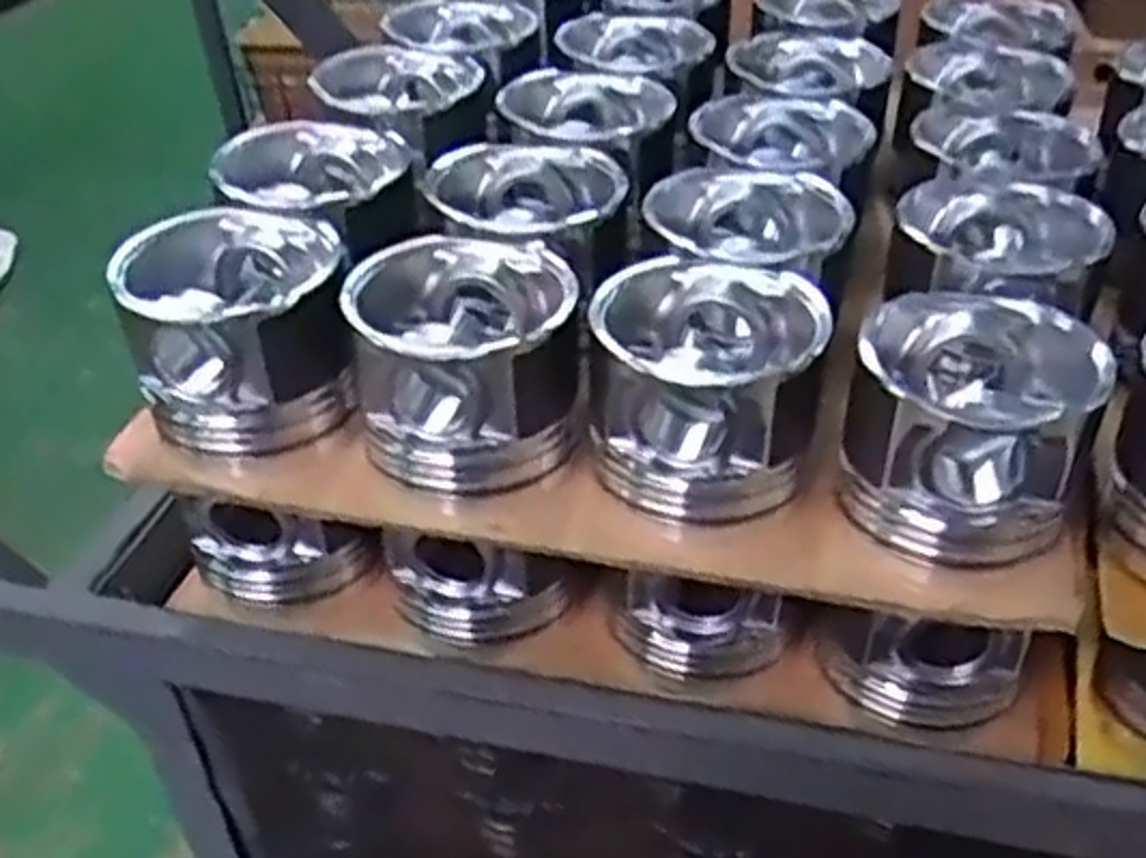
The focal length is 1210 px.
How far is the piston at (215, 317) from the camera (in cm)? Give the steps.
Endpoints: (104, 272), (345, 271)
Actual size ≈ 12.9 cm
Apparent size = √((345 − 104)² + (272 − 271)²) = 241 px
Depth = focal length × actual size ÷ apparent size = 1210 × 12.9 ÷ 241 = 64.8 cm
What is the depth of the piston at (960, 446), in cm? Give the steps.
Endpoints: (848, 393), (1112, 393)
Actual size ≈ 12.6 cm
Apparent size = 1112 − 848 = 264 px
Depth = focal length × actual size ÷ apparent size = 1210 × 12.6 ÷ 264 = 57.8 cm
